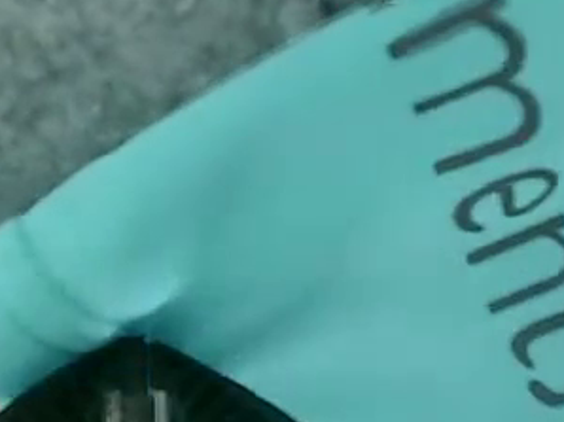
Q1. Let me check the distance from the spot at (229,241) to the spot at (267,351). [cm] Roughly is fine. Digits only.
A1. 2

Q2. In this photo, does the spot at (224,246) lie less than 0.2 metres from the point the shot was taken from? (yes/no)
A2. yes

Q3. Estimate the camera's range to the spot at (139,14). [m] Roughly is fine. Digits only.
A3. 0.10

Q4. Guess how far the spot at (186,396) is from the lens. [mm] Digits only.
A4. 112

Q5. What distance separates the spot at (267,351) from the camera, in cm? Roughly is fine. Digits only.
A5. 11

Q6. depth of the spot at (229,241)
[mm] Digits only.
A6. 106

